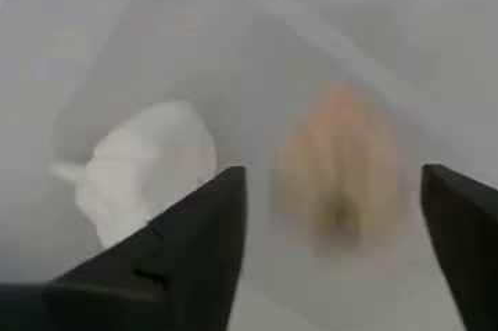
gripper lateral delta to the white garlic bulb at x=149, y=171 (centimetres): left 5.6
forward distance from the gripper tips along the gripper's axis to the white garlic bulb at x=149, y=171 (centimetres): 3.4
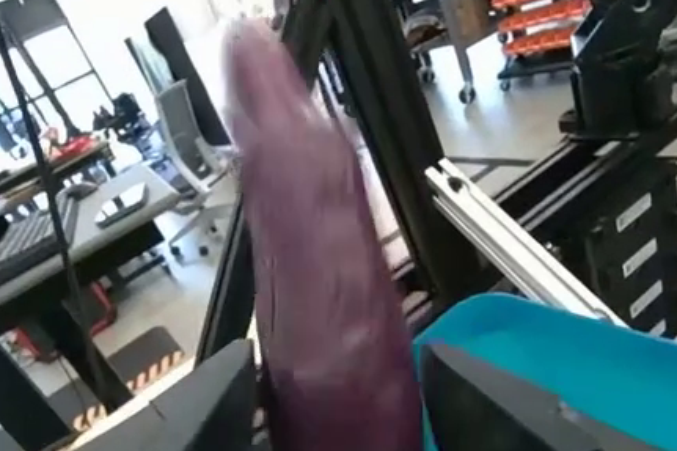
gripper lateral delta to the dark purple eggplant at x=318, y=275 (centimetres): left 0.7
